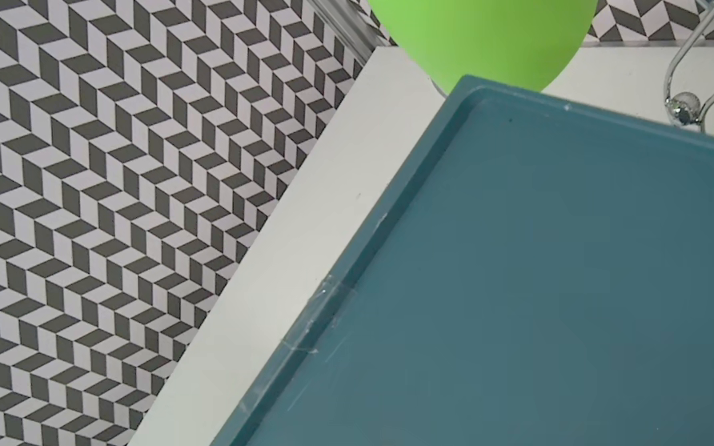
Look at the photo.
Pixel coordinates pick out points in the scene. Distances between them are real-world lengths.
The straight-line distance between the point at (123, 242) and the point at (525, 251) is 67.3 cm.
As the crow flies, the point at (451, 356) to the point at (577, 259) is 3.6 cm.
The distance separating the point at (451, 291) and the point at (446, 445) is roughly 3.6 cm.
